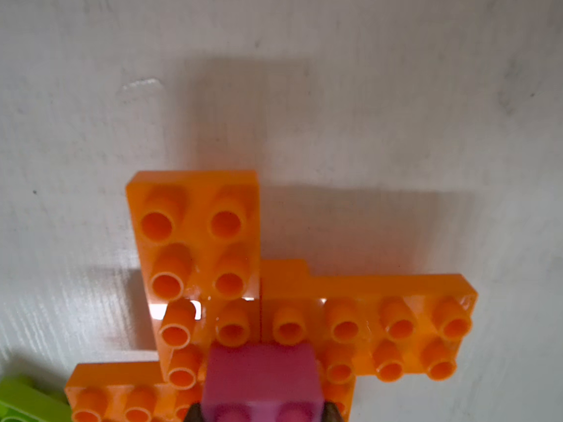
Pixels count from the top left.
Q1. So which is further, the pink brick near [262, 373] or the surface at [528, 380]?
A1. the surface at [528, 380]

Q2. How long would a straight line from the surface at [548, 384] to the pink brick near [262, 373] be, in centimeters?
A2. 15.5 centimeters

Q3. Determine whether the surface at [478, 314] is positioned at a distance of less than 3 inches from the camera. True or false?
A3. false

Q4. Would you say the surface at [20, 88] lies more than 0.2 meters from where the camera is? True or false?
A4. false

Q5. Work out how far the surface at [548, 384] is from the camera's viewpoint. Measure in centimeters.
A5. 16.1 centimeters

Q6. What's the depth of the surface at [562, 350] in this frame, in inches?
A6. 6.0 inches

